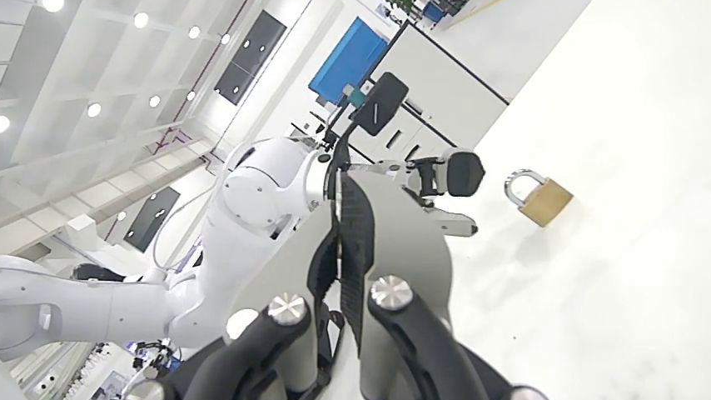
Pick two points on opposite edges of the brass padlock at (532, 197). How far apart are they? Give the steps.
True span ≈ 4.2 cm
Endpoints: (522, 212), (546, 178)
Span in pixels = sqrt((546 - 522)^2 + (212 - 178)^2) = 42 px
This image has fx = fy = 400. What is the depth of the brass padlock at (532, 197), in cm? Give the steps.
Depth = focal length * true span / span in pixels = 400 * 4.2 / 42 = 40.0 cm
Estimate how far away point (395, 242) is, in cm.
10.0
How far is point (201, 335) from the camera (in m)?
0.576
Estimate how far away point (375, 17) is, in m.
6.226
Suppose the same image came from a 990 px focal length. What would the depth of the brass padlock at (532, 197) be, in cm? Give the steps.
Depth = focal length * true span / span in pixels = 990 * 4.2 / 42 = 99.0 cm
